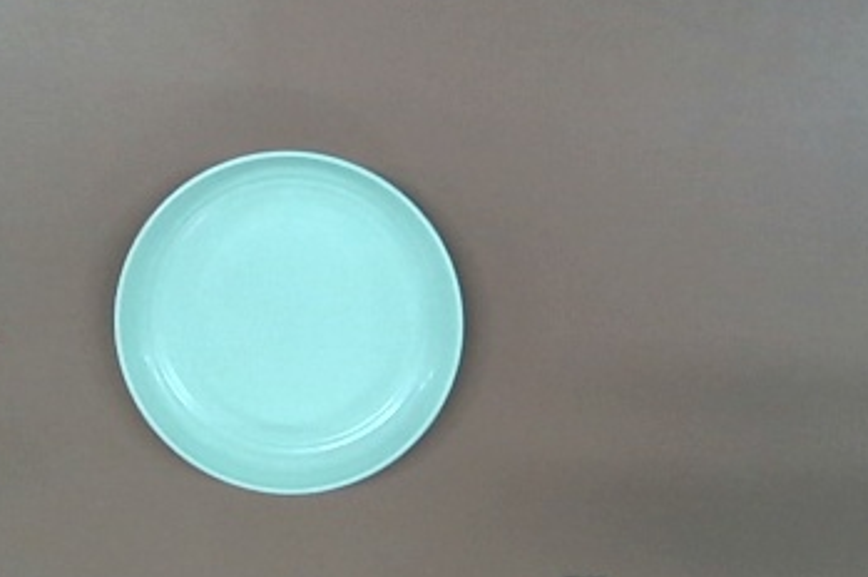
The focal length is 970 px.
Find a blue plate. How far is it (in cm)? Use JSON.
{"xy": [289, 319], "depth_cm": 56.5}
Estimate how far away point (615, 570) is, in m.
0.58
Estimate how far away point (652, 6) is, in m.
0.54
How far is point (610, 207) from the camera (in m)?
0.56
